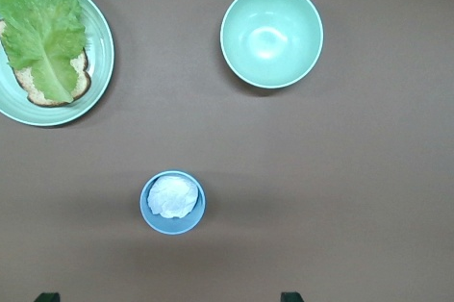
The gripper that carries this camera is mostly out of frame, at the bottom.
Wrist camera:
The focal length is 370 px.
How far must the arm move sideways so the gripper is aligned with the slate blue cup at 171,202 in centimetres? left: 2.2 cm
Teleop check — nudging the hand 19 cm forward, would it still be short of the slate blue cup at 171,202? Yes or no? yes
